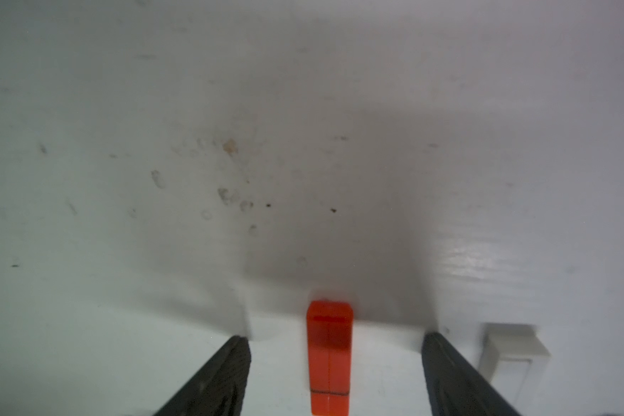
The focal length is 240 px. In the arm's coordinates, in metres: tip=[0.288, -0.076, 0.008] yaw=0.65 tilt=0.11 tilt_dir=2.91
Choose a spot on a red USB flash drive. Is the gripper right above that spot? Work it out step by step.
Red USB flash drive: at (329, 362)
Going straight down, the gripper lands at: (339, 345)
Offset right in the image ~ -0.004 m
Offset up in the image ~ -0.002 m
Image right, in the arm's axes = (cos(yaw), sin(yaw)) = (cos(0.65), sin(0.65)) = (0.796, 0.605)
Image up, in the arm's axes = (-sin(yaw), cos(yaw)) = (-0.605, 0.796)
Move = offset right * image right + offset up * image up = -0.004 * (0.796, 0.605) + (-0.002) * (-0.605, 0.796) = (-0.002, -0.004) m
Target = tip + move = (0.288, -0.076) + (-0.002, -0.004) = (0.286, -0.080) m
Length of the move = sqrt((-0.002)**2 + (-0.004)**2) = 0.004 m
Lined up (within 0.02 m)? 0.004 < 0.02, so yes
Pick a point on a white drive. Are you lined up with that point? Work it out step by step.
White drive: at (513, 351)
Going straight down, the gripper lands at: (339, 345)
Offset right in the image ~ 0.062 m
Offset up in the image ~ 0.008 m (measured in the arm's xy plane; from this camera angle, the point appears below the landing spot)
Image right, in the arm's axes = (cos(yaw), sin(yaw)) = (cos(0.65), sin(0.65)) = (0.796, 0.605)
Image up, in the arm's axes = (-sin(yaw), cos(yaw)) = (-0.605, 0.796)
Move = offset right * image right + offset up * image up = 0.062 * (0.796, 0.605) + 0.008 * (-0.605, 0.796) = (0.045, 0.044) m
Target = tip + move = (0.288, -0.076) + (0.045, 0.044) = (0.333, -0.032) m
Length of the move = sqrt(0.045**2 + 0.044**2) = 0.063 m
Lined up (within 0.02 m)? 0.063 >= 0.02, so no
